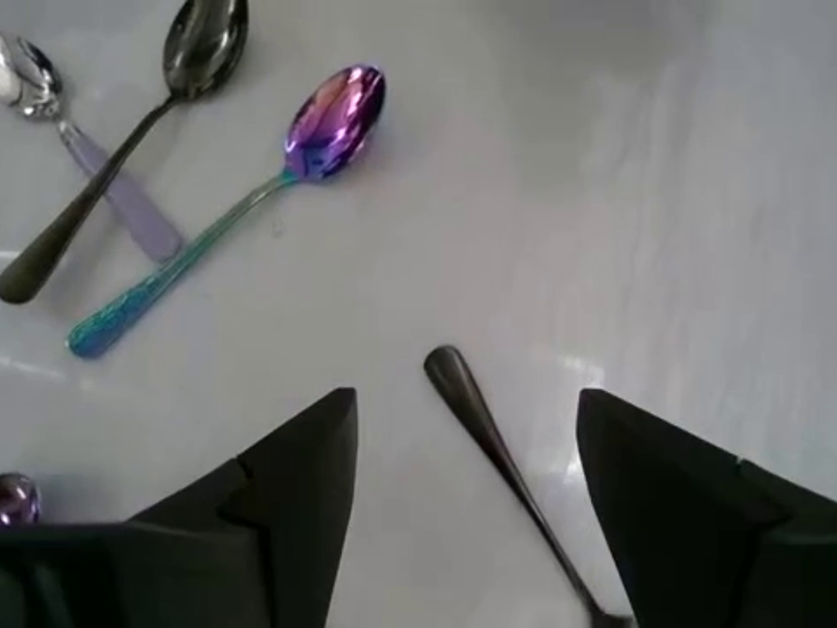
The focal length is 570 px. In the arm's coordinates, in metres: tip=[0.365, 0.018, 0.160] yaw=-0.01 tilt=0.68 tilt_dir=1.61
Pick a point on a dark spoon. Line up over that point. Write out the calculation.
Dark spoon: at (506, 463)
Spot straight below the gripper: (455, 466)
Gap right in the picture ≈ 0.023 m
Gap up in the picture ≈ 0.001 m
Picture right, in the arm's axes = (cos(yaw), sin(yaw)) = (cos(-0.01), sin(-0.01)) = (1.000, -0.010)
Picture up, in the arm's axes = (-sin(yaw), cos(yaw)) = (0.010, 1.000)
Move = gap right × picture right + gap up × picture up = 0.023 × (1.000, -0.010) + 0.001 × (0.010, 1.000) = (0.023, 0.001) m
Goal = tip + move = (0.365, 0.018) + (0.023, 0.001) = (0.388, 0.019) m
Distance to move = √(0.023² + 0.001²) = 0.023 m
Lined up before the move (within 0.02 m)? 0.023 ≥ 0.02, so no
